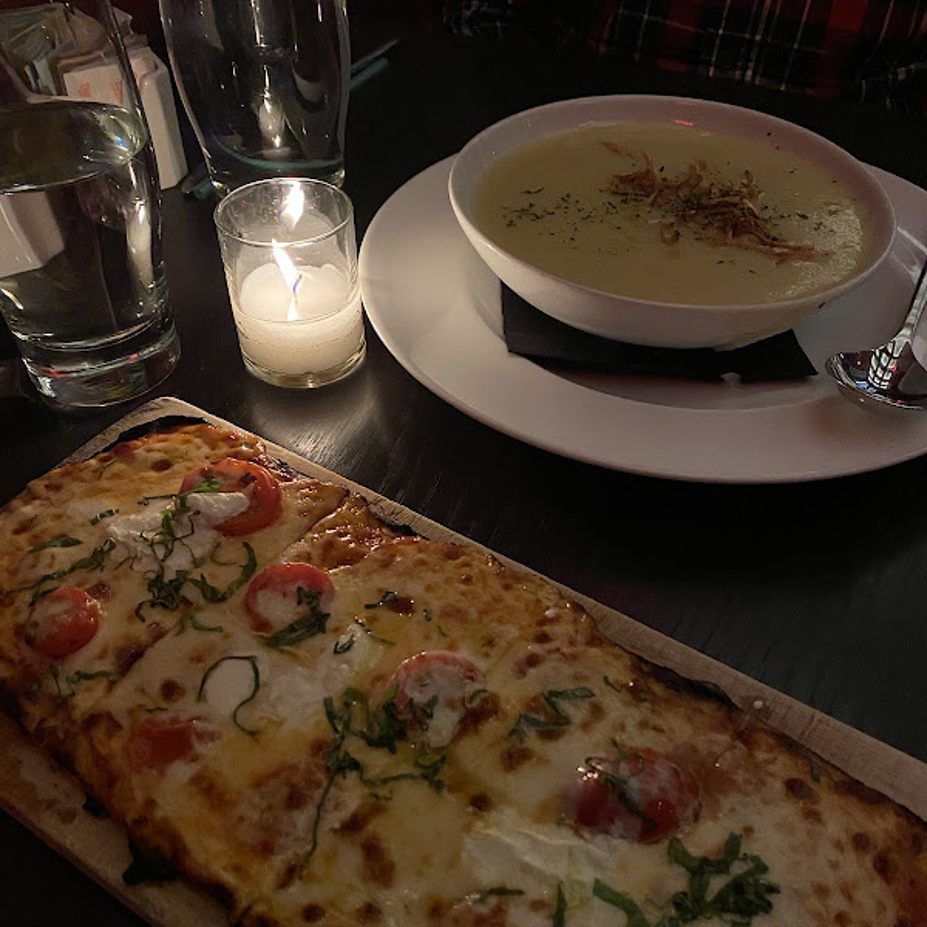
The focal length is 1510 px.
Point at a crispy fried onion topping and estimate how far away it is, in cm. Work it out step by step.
Position in the image: (705, 207)
Opposite edges: (604, 142), (818, 257)
Size in pixels = sqrt((818 - 604)^2 + (257 - 142)^2) = 243 px
Physical size ≈ 8.9 cm
Depth = focal length * physical size / size in pixels = 1510 * 8.9 / 243 = 55.3 cm
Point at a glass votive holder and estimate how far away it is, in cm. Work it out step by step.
Position in the image: (292, 280)
Opposite edges: (274, 178), (312, 385)
Size in pixels = sqrt((312 - 274)^2 + (385 - 178)^2) = 210 px
Physical size ≈ 7.3 cm
Depth = focal length * physical size / size in pixels = 1510 * 7.3 / 210 = 52.5 cm
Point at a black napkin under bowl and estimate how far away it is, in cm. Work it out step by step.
Position in the image: (646, 360)
Opposite edges: (504, 332), (816, 373)
Size in pixels = sqrt((816 - 504)^2 + (373 - 332)^2) = 315 px
Physical size ≈ 10.5 cm
Depth = focal length * physical size / size in pixels = 1510 * 10.5 / 315 = 50.3 cm
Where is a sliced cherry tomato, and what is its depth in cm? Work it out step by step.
Position in the image: (634, 796)
Opposite edges: (566, 794), (700, 797)
Size in pixels = sqrt((700 - 566)^2 + (797 - 794)^2) = 134 px
Physical size ≈ 3.4 cm
Depth = focal length * physical size / size in pixels = 1510 * 3.4 / 134 = 38.3 cm
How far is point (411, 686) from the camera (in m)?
0.402
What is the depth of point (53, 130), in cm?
50.0
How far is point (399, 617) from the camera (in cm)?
42.1
